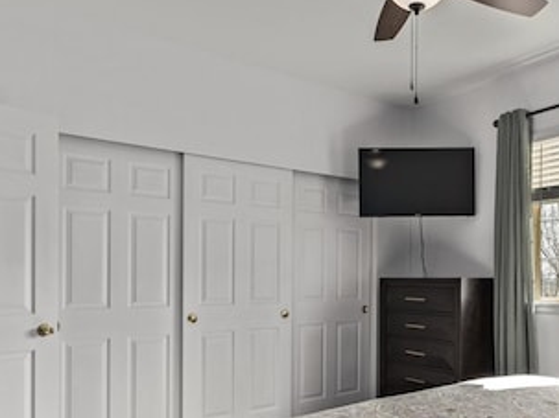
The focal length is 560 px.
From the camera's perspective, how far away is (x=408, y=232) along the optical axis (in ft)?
15.3

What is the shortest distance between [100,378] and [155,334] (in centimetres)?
41

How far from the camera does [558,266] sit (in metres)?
3.49

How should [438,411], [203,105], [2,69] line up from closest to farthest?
[438,411] → [2,69] → [203,105]

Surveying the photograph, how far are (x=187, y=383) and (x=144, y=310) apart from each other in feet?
1.84

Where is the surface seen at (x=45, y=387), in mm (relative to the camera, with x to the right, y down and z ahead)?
(-1163, 921, 2998)

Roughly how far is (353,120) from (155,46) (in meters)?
1.58

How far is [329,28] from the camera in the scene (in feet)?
11.5

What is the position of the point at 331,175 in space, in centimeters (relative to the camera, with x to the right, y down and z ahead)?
(42, -25, 445)

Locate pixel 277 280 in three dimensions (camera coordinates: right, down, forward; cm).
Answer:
(0, 54, 415)

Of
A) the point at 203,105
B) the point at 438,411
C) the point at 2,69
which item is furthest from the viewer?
the point at 203,105

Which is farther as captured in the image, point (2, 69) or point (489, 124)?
point (489, 124)

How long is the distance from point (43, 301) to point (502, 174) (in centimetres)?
290

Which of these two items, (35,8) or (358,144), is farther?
(358,144)

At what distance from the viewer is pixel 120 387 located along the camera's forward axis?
353 centimetres

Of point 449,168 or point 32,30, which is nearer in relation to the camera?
point 32,30

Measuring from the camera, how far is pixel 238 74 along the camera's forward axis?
13.4 feet

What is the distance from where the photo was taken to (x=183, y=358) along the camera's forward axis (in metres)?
3.72

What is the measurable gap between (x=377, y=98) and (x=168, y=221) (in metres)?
2.01

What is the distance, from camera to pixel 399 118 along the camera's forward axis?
4.83m

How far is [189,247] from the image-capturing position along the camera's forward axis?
12.6 ft

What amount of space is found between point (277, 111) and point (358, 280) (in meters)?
1.47

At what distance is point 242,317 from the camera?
3985 millimetres
